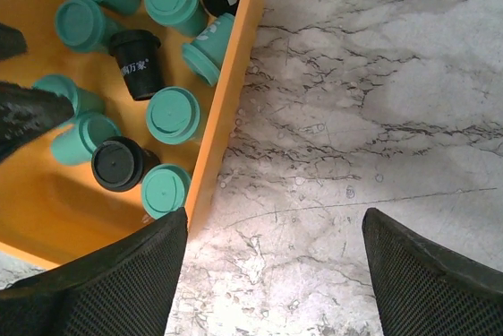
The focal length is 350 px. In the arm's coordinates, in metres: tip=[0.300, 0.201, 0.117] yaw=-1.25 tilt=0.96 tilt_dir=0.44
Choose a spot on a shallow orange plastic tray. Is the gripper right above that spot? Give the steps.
Shallow orange plastic tray: pixel (55, 216)
Spot straight below the gripper: (298, 213)
Error right in the picture ≈ -0.182 m
Error up in the picture ≈ -0.002 m
Picture right, in the arm's axes = (cos(yaw), sin(yaw)) = (cos(-1.25), sin(-1.25)) = (0.315, -0.949)
Picture up, in the arm's axes = (-sin(yaw), cos(yaw)) = (0.949, 0.315)
Move = error right × picture right + error up × picture up = -0.182 × (0.315, -0.949) + (-0.002) × (0.949, 0.315) = (-0.059, 0.172) m
Goal = tip + move = (0.300, 0.201) + (-0.059, 0.172) = (0.241, 0.373) m
Length of the move = √((-0.059)² + 0.172²) = 0.182 m
Lined up (within 0.02 m)? 0.182 ≥ 0.02, so no
